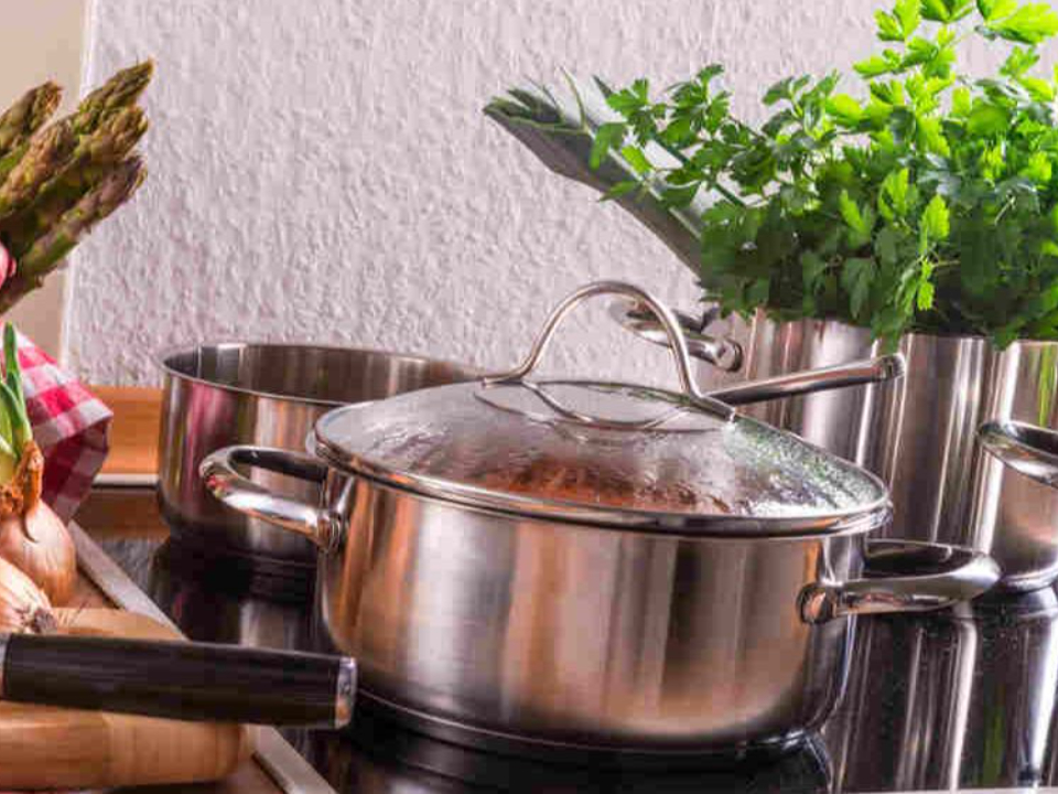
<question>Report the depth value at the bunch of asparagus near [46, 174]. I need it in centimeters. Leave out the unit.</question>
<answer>124.4</answer>
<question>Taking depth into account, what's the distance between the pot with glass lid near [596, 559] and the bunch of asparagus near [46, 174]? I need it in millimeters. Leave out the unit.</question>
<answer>364</answer>
